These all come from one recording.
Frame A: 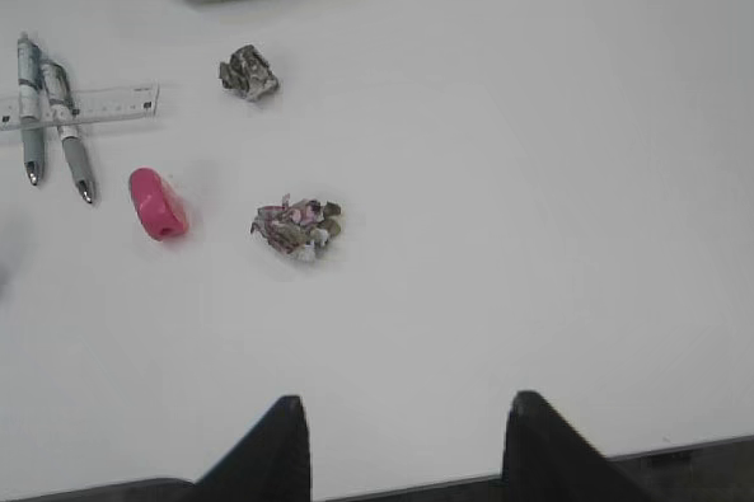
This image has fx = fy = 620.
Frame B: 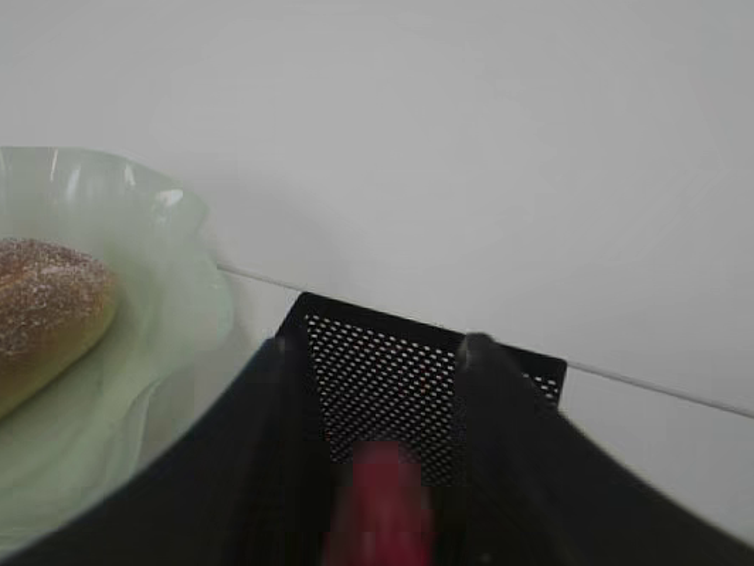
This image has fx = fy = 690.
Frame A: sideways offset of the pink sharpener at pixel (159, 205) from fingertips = Left 14 cm.
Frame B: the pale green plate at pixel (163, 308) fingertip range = 21 cm.
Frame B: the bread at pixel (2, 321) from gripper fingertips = 20 cm.
